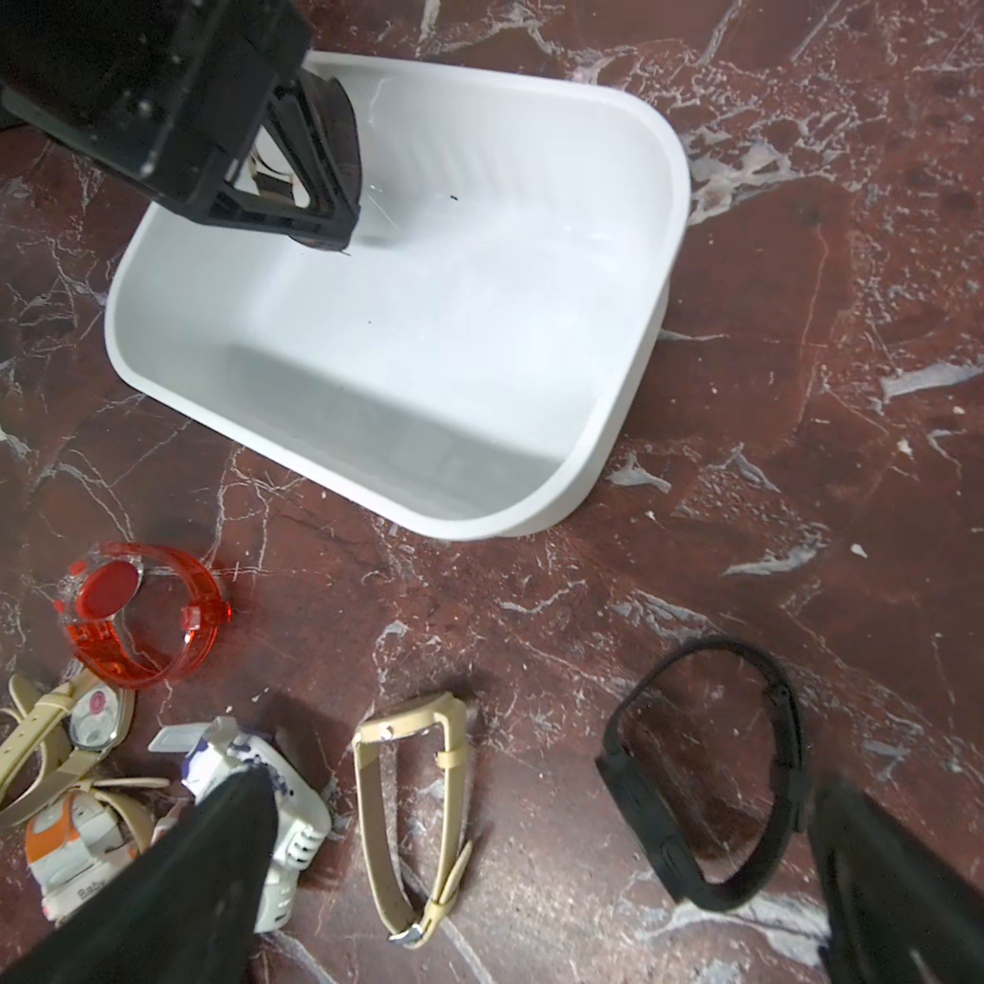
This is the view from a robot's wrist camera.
fingers to the beige watch at x=410, y=927 how far

approximately 16.8 cm

